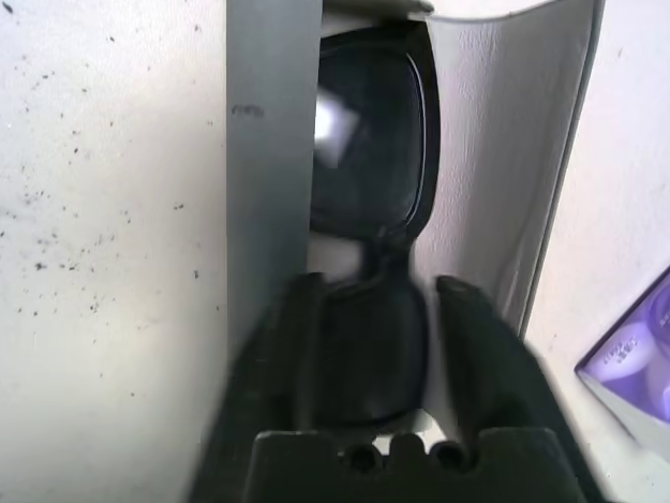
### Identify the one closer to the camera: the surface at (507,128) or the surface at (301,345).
surface at (301,345)

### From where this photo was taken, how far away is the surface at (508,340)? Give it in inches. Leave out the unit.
3.6

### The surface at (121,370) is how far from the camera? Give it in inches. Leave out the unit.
5.4

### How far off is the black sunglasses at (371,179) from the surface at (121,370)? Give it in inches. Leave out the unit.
4.0

